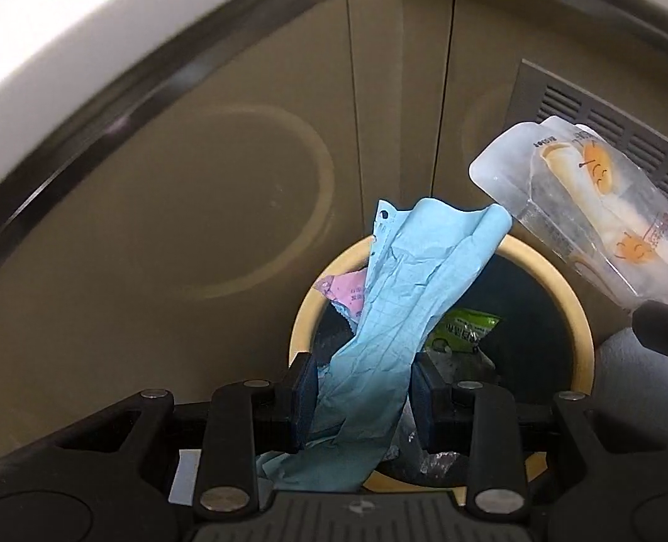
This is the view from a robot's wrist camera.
Question: From this vantage point, how far off is pixel (382, 442)?
(A) 0.065m (B) 0.044m (C) 0.139m (D) 0.095m
Answer: (C) 0.139m

Question: which one closer to camera, pixel (641, 196) or pixel (268, 160)?
(A) pixel (641, 196) (B) pixel (268, 160)
Answer: (A) pixel (641, 196)

Question: Of pixel (414, 33) and pixel (270, 17), which sits deeper in the scene?
(A) pixel (270, 17) (B) pixel (414, 33)
Answer: (B) pixel (414, 33)

